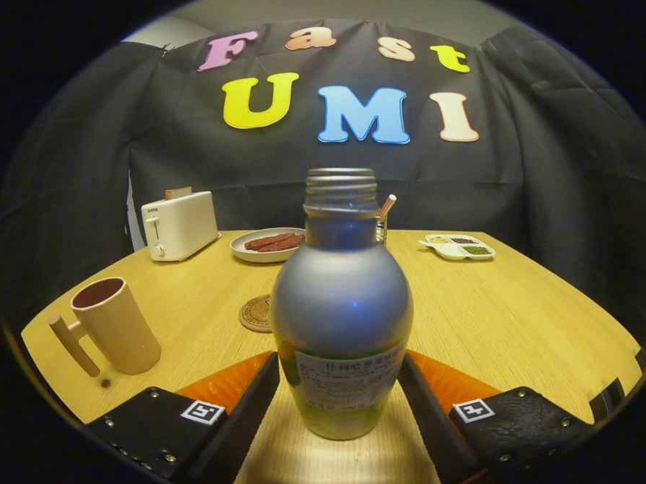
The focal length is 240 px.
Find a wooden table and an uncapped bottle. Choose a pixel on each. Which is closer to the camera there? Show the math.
Wooden table: pixel (509, 318), depth ≈ 24.6 cm
Uncapped bottle: pixel (341, 303), depth ≈ 8.4 cm
Comparison: 8.4 < 24.6
Closer: uncapped bottle
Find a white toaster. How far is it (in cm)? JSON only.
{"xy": [179, 225], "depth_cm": 48.0}
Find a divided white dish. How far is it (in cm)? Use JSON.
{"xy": [458, 247], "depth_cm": 47.4}
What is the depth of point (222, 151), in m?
0.719
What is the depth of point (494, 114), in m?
0.551
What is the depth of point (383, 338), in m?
0.088
